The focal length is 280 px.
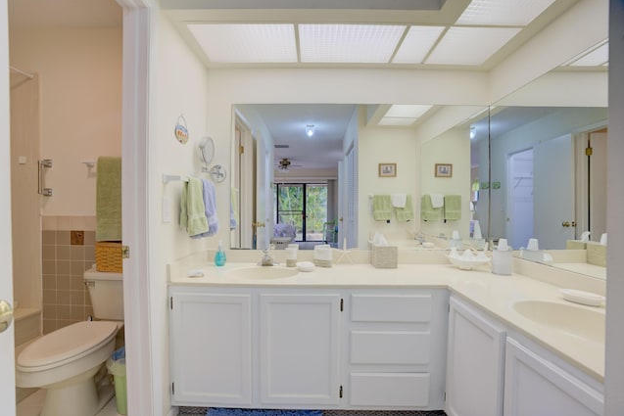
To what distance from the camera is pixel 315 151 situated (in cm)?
246

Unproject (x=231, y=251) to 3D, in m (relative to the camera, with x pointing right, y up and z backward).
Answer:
(-0.61, -0.33, -2.16)

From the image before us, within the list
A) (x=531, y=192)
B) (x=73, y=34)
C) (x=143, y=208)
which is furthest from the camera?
(x=73, y=34)

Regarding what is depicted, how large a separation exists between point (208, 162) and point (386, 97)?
1390 mm

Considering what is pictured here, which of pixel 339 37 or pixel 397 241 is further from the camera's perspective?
pixel 397 241

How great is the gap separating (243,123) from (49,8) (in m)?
1.40

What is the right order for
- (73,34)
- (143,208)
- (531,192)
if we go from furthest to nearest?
1. (73,34)
2. (531,192)
3. (143,208)

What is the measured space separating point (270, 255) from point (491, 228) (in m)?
1.62

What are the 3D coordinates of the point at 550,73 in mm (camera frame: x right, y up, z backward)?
(1361, 767, -1620)

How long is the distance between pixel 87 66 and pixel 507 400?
3.16m

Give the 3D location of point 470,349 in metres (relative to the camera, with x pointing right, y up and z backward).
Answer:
(0.75, -0.67, -1.35)

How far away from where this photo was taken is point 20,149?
2.13 m

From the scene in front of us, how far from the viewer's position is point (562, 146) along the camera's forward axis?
153 cm

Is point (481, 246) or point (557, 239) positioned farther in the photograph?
point (481, 246)

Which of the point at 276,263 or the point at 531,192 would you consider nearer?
the point at 531,192

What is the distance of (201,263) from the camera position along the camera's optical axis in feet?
6.63

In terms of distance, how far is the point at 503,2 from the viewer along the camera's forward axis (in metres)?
1.47

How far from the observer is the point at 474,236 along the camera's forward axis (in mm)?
2150

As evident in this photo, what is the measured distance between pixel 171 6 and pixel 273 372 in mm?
2107

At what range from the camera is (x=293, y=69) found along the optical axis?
2108 millimetres

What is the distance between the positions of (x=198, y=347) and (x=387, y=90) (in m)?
2.13

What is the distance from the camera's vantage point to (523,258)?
178 cm

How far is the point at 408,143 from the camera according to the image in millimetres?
2204
